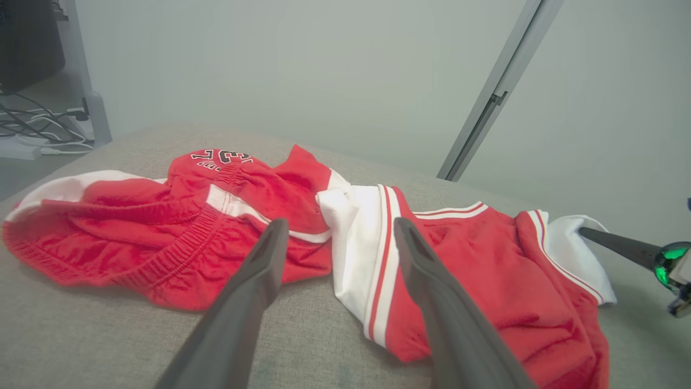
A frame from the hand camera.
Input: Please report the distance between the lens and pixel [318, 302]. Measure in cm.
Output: 18.6 centimetres
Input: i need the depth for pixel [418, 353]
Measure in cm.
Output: 15.1 centimetres
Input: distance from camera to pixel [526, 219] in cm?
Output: 31.7 centimetres
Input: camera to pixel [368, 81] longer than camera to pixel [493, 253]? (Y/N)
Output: Y
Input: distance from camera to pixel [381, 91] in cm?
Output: 61.8 centimetres
